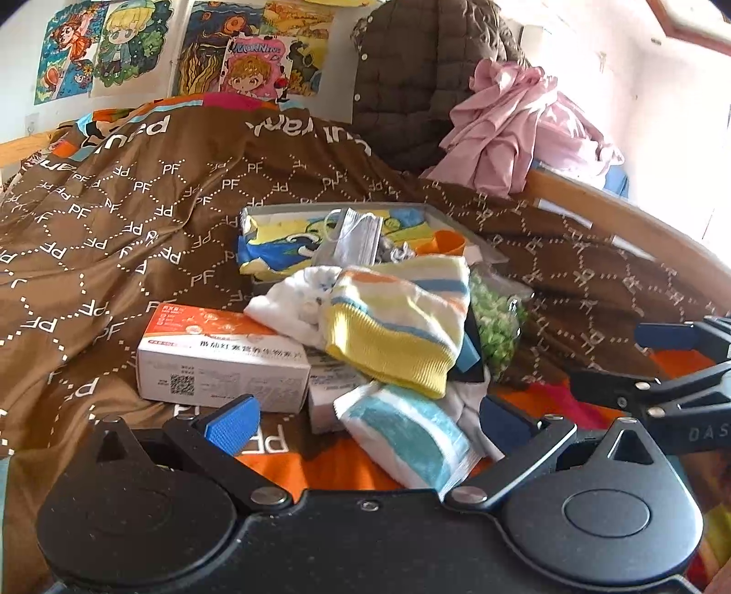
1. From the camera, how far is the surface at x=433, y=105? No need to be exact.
around 75 centimeters
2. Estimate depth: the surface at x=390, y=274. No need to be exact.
around 32 centimeters
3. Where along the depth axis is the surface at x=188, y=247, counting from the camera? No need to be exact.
around 44 centimeters
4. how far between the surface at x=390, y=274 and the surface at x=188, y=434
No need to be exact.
around 26 centimeters
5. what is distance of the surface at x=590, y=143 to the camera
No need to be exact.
around 61 centimeters
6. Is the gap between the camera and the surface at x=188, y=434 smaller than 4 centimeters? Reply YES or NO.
NO
